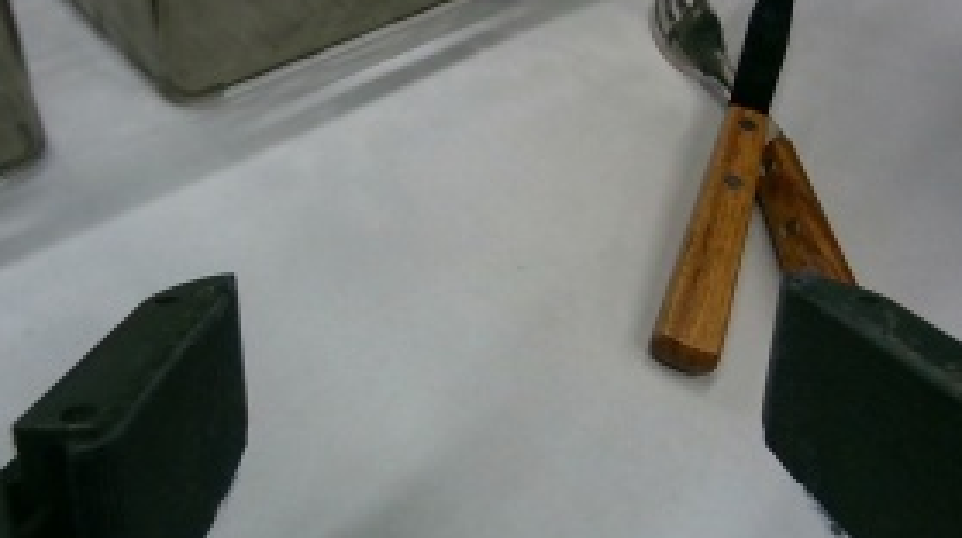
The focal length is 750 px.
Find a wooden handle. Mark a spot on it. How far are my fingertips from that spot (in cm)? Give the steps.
Where the fingertips would meet: at (511, 315), depth ≈ 11.4 cm
Wooden handle: at (694, 315), depth ≈ 18.0 cm
Ahead = object depth − fingertip depth = 18.0 − 11.4 = 6.6 cm
Right of the fingertips ≈ 5.0 cm
Down from the fingertips ≈ 0.4 cm
Total distance = √(ahead² + right² + down²) = √(6.6² + 5.0² + 0.4²) = 8.3 cm
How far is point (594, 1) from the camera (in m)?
0.292
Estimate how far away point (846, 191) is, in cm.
24.3
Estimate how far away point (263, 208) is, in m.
0.191
